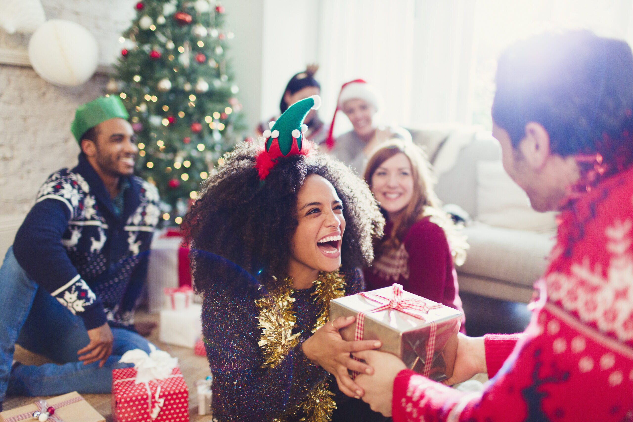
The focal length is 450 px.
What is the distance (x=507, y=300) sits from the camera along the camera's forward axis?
2.91 metres

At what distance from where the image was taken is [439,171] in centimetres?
335

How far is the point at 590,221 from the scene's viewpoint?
2.32ft

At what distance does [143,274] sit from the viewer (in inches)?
103

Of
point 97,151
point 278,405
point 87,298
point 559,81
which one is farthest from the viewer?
point 97,151

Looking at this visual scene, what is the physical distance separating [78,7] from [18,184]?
1487 mm

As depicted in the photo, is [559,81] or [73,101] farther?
[73,101]

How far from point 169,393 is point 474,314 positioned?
2002mm

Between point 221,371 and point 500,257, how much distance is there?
1.91 meters

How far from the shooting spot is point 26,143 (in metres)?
3.32

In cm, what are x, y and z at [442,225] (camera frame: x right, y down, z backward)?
(56, 6, -197)

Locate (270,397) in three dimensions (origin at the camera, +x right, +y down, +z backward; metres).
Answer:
(-0.13, 0.53, -1.27)

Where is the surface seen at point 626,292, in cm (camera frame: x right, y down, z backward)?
(46, 12, -66)

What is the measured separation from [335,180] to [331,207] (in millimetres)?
141

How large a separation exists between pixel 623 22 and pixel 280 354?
11.6ft

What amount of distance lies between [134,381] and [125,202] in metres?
1.04

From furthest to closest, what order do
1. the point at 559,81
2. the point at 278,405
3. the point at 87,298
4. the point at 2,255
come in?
1. the point at 2,255
2. the point at 87,298
3. the point at 278,405
4. the point at 559,81

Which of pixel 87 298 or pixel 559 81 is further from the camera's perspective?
pixel 87 298

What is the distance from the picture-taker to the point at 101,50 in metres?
3.76

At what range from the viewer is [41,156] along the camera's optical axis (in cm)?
343

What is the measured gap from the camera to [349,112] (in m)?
3.32

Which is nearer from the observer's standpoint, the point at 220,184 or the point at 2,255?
the point at 220,184

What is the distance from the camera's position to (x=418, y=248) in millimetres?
1867
